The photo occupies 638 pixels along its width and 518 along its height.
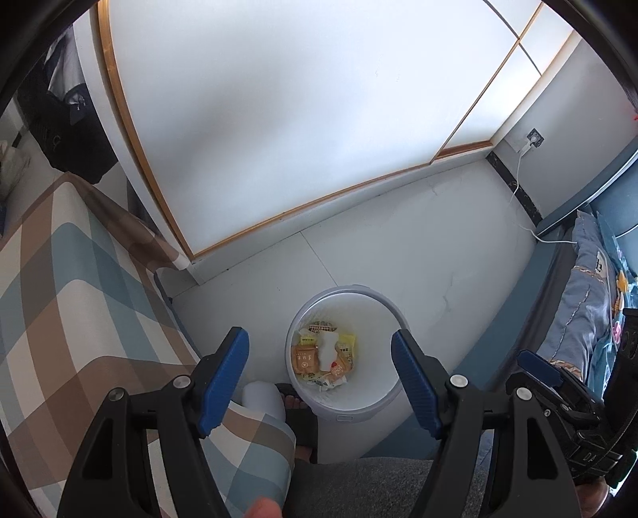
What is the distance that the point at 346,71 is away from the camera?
244 mm

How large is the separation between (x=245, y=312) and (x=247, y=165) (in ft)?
1.131

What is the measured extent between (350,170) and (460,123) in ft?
1.338

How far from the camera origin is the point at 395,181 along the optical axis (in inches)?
28.30

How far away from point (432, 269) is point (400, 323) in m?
0.404

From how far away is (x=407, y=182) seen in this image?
0.794 m

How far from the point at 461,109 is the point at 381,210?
0.408m

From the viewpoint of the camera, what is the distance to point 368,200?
29.35 inches

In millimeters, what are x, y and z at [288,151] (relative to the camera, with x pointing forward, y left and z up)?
(347, 46, 187)

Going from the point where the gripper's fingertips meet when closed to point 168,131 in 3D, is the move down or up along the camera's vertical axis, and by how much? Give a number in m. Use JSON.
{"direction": "up", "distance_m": 0.183}

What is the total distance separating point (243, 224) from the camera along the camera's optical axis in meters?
0.460

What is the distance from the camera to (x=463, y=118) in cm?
51.7

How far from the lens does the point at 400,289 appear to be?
0.653 m

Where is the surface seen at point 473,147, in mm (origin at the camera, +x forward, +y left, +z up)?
(860, -713, 575)

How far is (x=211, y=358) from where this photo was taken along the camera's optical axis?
8.6 centimetres

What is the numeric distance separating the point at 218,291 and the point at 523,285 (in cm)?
97.4

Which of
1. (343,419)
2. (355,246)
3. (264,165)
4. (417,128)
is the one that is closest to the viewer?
(343,419)

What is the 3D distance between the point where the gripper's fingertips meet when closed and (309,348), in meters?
0.401

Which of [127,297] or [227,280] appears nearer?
[127,297]

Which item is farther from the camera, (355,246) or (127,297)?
(355,246)

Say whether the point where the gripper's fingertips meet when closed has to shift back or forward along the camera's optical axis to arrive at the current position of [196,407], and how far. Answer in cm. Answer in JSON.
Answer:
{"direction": "back", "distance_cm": 6.8}

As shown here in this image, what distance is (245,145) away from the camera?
28.5cm

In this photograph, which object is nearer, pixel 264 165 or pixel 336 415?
pixel 336 415

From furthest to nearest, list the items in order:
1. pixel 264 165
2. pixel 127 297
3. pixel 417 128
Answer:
pixel 417 128 → pixel 264 165 → pixel 127 297

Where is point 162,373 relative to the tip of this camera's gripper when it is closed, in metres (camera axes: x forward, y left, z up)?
(0.047, 0.141, -0.058)

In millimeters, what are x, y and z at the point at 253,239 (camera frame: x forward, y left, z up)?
(525, 142, 72)

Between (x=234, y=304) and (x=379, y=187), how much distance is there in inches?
20.43
